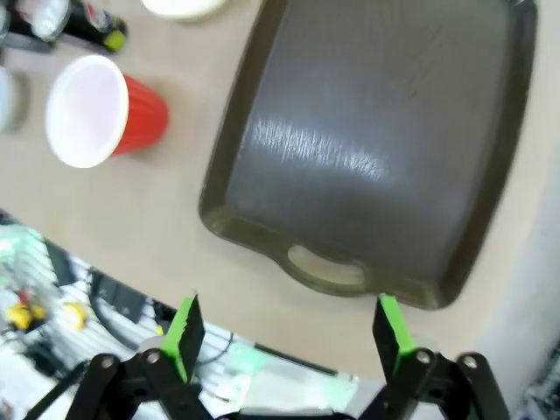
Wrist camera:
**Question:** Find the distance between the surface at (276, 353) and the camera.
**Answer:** 517 mm.

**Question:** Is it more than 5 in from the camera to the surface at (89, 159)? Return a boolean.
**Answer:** True

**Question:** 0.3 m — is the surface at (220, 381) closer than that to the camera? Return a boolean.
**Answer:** False

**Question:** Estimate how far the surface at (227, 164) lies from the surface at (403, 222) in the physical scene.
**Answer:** 192 mm.

